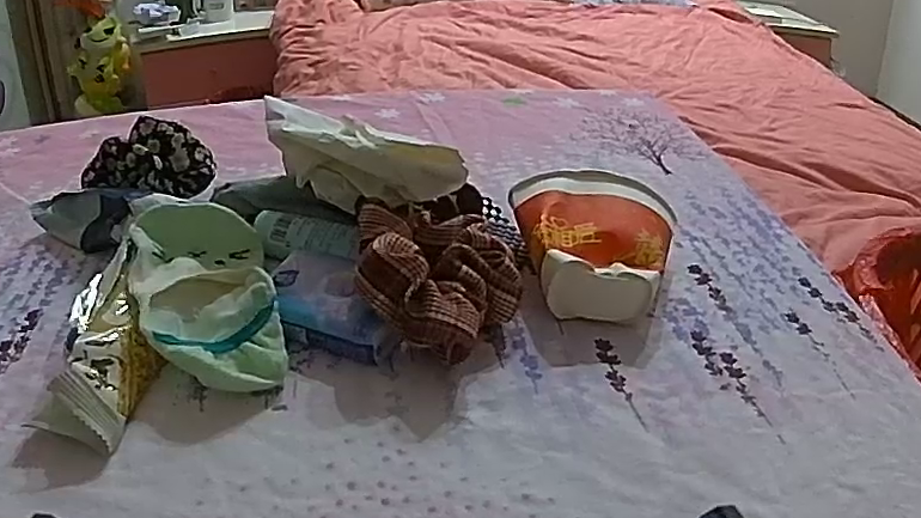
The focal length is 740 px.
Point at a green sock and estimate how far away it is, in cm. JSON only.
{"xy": [207, 302], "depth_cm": 33.8}
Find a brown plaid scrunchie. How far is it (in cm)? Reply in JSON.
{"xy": [440, 278], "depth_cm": 32.6}
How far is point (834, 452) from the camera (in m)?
0.267
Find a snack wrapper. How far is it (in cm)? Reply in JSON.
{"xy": [99, 367], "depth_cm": 30.0}
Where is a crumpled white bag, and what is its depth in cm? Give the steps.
Location: (363, 152)
Opposite edges: (271, 143), (450, 193)
Size in the image = √((450 - 271)² + (193 - 143)²) = 186 px
Physical size ≈ 9.2 cm
Depth = focal length · physical size / size in the image = 740 · 9.2 / 186 = 36.6 cm
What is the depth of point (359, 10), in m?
1.931
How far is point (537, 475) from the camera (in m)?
0.270
